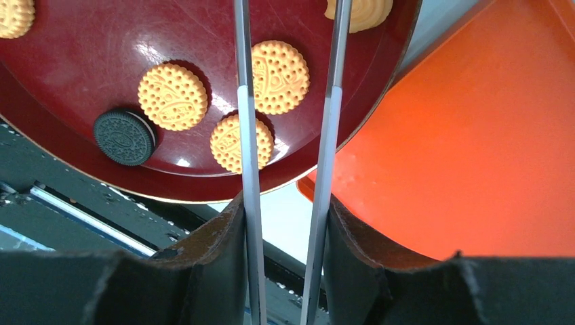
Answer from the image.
Which one, the red plate at x=78, y=62 or the round tan cookie at x=172, y=95, is farther from the gripper's fingertips? red plate
In the displayed image, does the red plate at x=78, y=62 lie down or up relative to the fish cookie at x=224, y=141? up
With respect to the red plate at x=78, y=62, is the fish cookie at x=224, y=141 on the right or the left as seen in the photo? right
